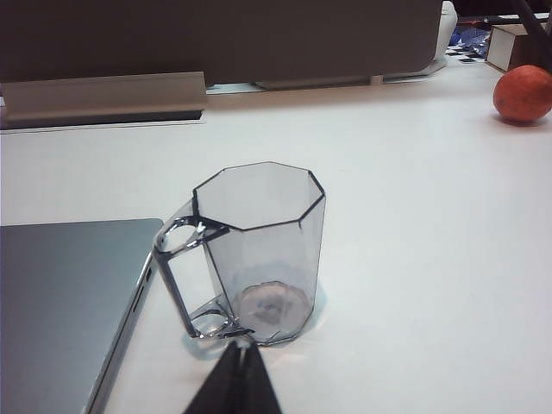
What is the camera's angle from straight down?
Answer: Around 58°
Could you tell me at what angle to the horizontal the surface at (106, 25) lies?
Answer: Around 86°
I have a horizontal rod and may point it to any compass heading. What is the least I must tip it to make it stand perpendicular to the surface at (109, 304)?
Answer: Around 89°
